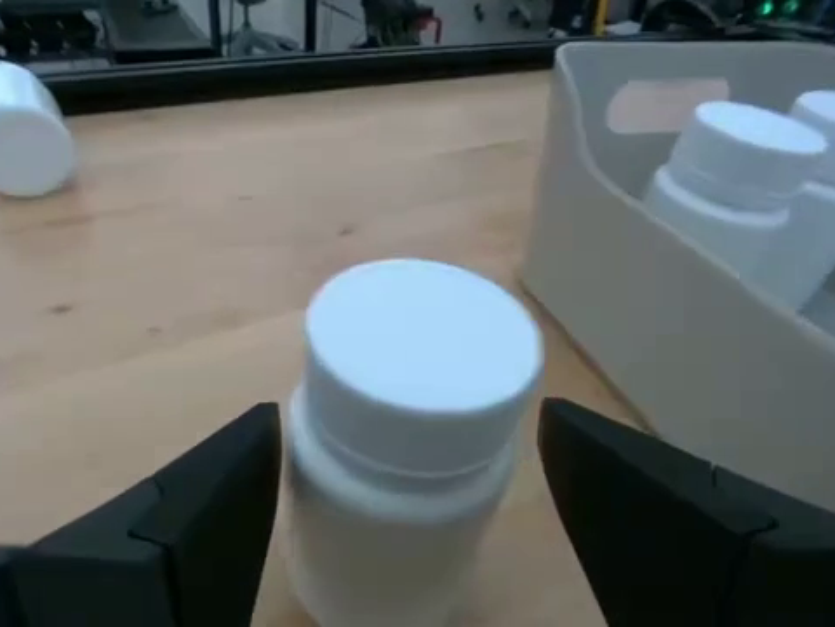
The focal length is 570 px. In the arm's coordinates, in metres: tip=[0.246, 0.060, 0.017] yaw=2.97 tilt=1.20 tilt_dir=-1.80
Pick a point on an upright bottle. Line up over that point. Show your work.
Upright bottle: pixel (413, 427)
Spot straight below the gripper: (406, 417)
Offset right in the picture ≈ -0.005 m
Offset up in the picture ≈ -0.023 m
Picture right, in the arm's axes = (cos(yaw), sin(yaw)) = (cos(2.97), sin(2.97)) = (-0.985, 0.171)
Picture up, in the arm's axes = (-sin(yaw), cos(yaw)) = (-0.171, -0.985)
Move = offset right · picture right + offset up · picture up = -0.005 · (-0.985, 0.171) + (-0.023) · (-0.171, -0.985) = (0.009, 0.022) m
New position = tip + move = (0.246, 0.060) + (0.009, 0.022) = (0.255, 0.082) m
Distance to move = √(0.009² + 0.022²) = 0.024 m
Lined up already (within 0.02 m)? 0.024 ≥ 0.02, so no
